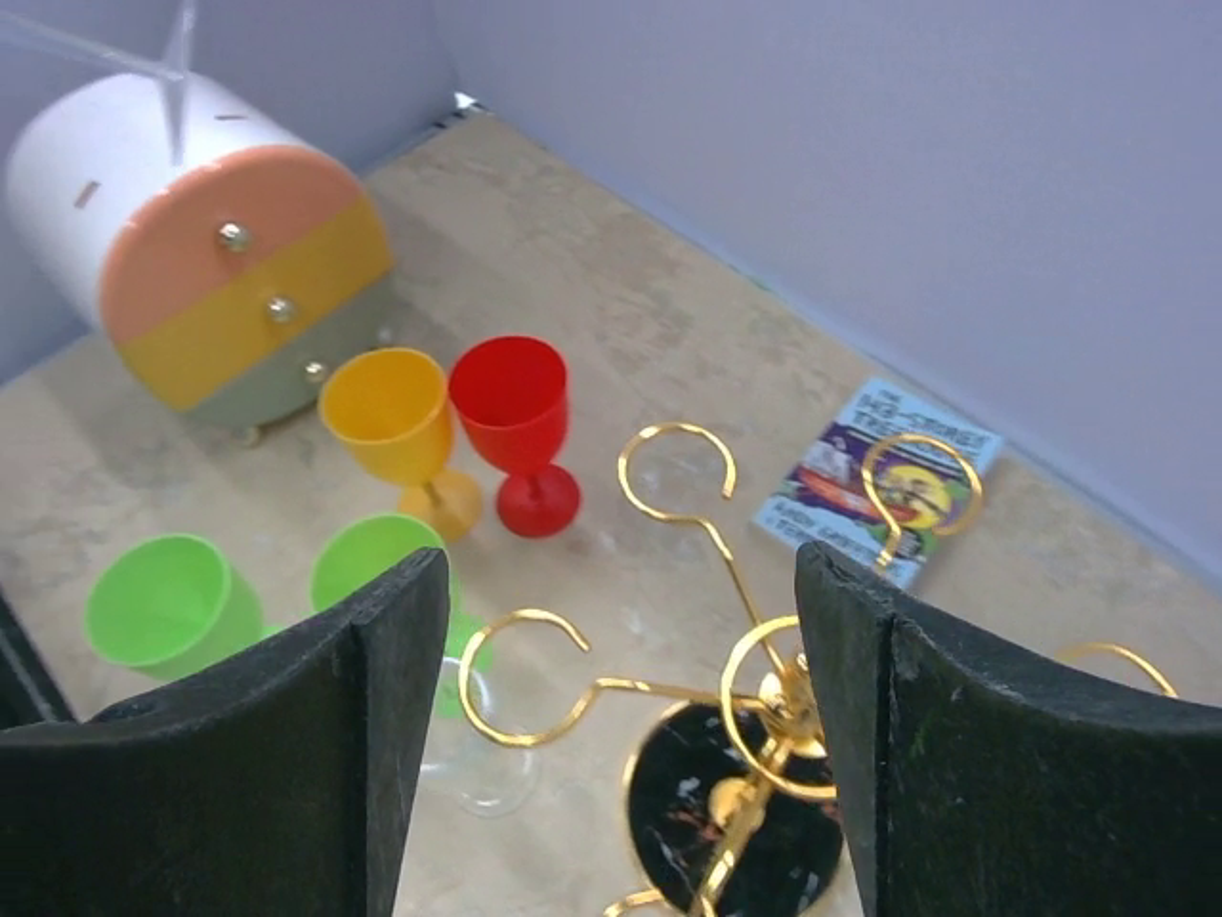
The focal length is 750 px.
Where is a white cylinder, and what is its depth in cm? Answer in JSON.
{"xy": [90, 161], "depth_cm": 52.4}
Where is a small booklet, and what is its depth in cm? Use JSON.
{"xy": [821, 505], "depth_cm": 62.8}
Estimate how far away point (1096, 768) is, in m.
0.05
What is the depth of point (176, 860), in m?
0.06
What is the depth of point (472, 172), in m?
0.89
